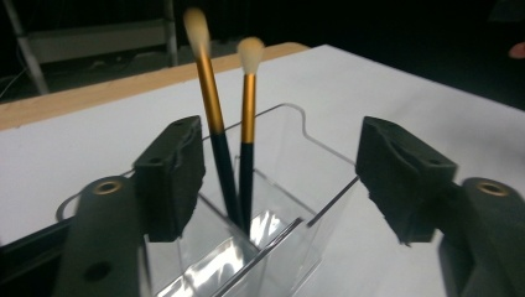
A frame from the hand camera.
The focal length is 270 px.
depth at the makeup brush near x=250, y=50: 0.134 metres
